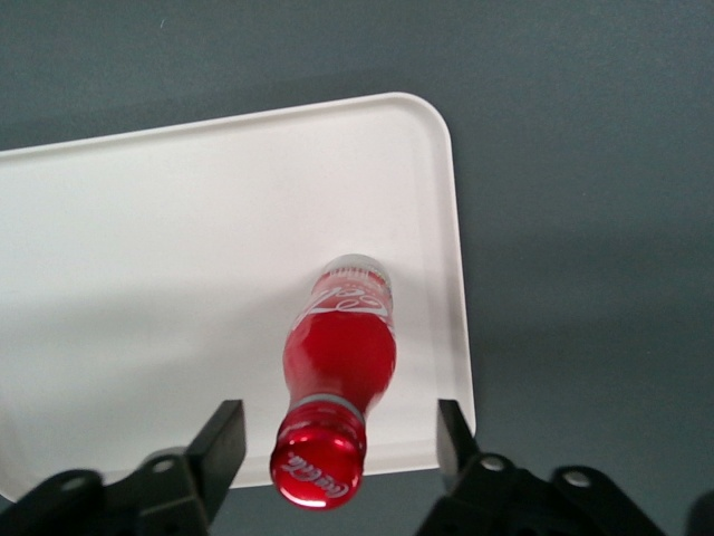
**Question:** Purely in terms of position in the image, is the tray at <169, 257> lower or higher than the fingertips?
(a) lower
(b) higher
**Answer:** b

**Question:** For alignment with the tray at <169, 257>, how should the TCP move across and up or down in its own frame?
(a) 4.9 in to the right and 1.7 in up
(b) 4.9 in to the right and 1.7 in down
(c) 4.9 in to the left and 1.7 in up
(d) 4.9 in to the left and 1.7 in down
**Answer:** c

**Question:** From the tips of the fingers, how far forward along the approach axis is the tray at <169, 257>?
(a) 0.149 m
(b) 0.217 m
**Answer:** a

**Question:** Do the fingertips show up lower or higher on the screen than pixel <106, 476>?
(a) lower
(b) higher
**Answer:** b

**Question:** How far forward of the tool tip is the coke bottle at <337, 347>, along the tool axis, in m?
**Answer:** 0.015 m.

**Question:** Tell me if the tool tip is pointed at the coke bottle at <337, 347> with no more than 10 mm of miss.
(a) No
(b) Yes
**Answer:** a

